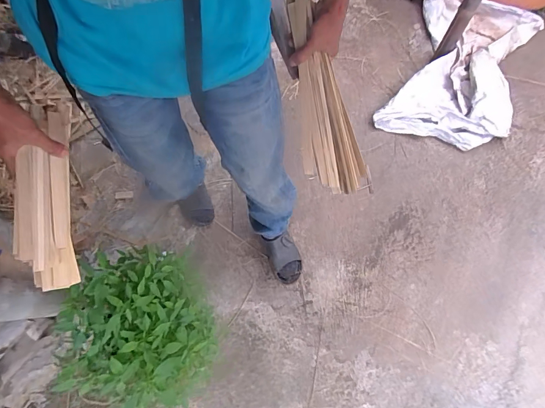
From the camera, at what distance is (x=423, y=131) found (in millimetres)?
1408

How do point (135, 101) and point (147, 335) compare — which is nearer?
point (135, 101)

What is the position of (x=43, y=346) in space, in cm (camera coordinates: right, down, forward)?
(-66.2, 41.1, 100.7)

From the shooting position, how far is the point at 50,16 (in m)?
0.42

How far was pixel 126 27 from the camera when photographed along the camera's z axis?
1.466ft

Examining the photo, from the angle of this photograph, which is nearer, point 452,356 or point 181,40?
point 181,40

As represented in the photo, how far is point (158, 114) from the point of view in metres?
0.61

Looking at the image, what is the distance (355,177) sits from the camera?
0.68 metres

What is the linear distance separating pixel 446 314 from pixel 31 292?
120.6 centimetres

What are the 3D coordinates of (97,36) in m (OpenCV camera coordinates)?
(-0.231, -0.221, 0.451)

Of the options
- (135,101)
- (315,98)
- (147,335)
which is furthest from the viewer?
(147,335)

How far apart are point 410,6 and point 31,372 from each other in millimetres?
2025

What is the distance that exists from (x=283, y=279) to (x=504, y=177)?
0.94 metres

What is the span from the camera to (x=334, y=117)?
0.66 meters

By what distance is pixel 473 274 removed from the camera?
1.24 m

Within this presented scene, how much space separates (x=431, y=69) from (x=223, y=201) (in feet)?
3.34

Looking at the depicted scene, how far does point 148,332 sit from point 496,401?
1039mm

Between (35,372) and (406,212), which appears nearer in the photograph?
(35,372)

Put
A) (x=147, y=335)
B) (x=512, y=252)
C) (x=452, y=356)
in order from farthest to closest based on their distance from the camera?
(x=512, y=252)
(x=452, y=356)
(x=147, y=335)

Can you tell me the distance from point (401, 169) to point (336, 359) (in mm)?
729

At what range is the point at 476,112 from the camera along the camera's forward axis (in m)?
1.39

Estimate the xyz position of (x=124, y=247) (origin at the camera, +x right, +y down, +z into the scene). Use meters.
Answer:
(-0.500, 0.144, 1.176)

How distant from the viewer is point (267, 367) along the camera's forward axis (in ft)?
3.64
